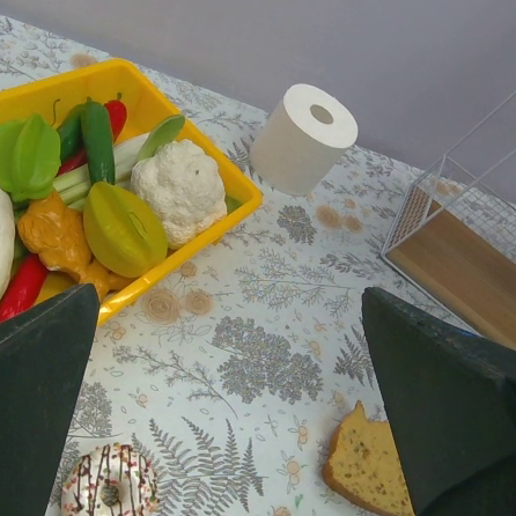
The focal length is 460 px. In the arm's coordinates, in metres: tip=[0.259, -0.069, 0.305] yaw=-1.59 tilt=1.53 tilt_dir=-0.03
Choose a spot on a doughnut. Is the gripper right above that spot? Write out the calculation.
Doughnut: pixel (109, 487)
Where the gripper would land: (84, 456)
Gap right in the image ≈ 0.022 m
Gap up in the image ≈ -0.019 m
Image right, in the arm's axes = (cos(yaw), sin(yaw)) = (cos(-1.59), sin(-1.59)) = (-0.019, -1.000)
Image up, in the arm's axes = (-sin(yaw), cos(yaw)) = (1.000, -0.019)
Move = gap right × image right + gap up × image up = 0.022 × (-0.019, -1.000) + (-0.019) × (1.000, -0.019) = (-0.019, -0.022) m
Goal = tip + move = (0.259, -0.069) + (-0.019, -0.022) = (0.240, -0.091) m
Distance to move = √((-0.019)² + (-0.022)²) = 0.029 m
Lined up (within 0.02 m)? 0.029 ≥ 0.02, so no
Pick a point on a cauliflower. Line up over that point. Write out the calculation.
Cauliflower: pixel (178, 190)
Where the gripper would land: (84, 456)
Gap right in the image ≈ 0.031 m
Gap up in the image ≈ 0.229 m
Image right, in the arm's axes = (cos(yaw), sin(yaw)) = (cos(-1.59), sin(-1.59)) = (-0.019, -1.000)
Image up, in the arm's axes = (-sin(yaw), cos(yaw)) = (1.000, -0.019)
Move = gap right × image right + gap up × image up = 0.031 × (-0.019, -1.000) + 0.229 × (1.000, -0.019) = (0.228, -0.035) m
Goal = tip + move = (0.259, -0.069) + (0.228, -0.035) = (0.487, -0.104) m
Distance to move = √(0.228² + (-0.035)²) = 0.231 m
Lined up before the move (within 0.02 m)? 0.231 ≥ 0.02, so no
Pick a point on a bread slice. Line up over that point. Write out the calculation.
Bread slice: pixel (369, 464)
Where the gripper would land: (84, 456)
Gap right in the image ≈ 0.263 m
Gap up in the image ≈ 0.018 m
Image right, in the arm's axes = (cos(yaw), sin(yaw)) = (cos(-1.59), sin(-1.59)) = (-0.019, -1.000)
Image up, in the arm's axes = (-sin(yaw), cos(yaw)) = (1.000, -0.019)
Move = gap right × image right + gap up × image up = 0.263 × (-0.019, -1.000) + 0.018 × (1.000, -0.019) = (0.013, -0.263) m
Goal = tip + move = (0.259, -0.069) + (0.013, -0.263) = (0.272, -0.332) m
Distance to move = √(0.013² + (-0.263)²) = 0.263 m
Lined up before the move (within 0.02 m)? 0.263 ≥ 0.02, so no
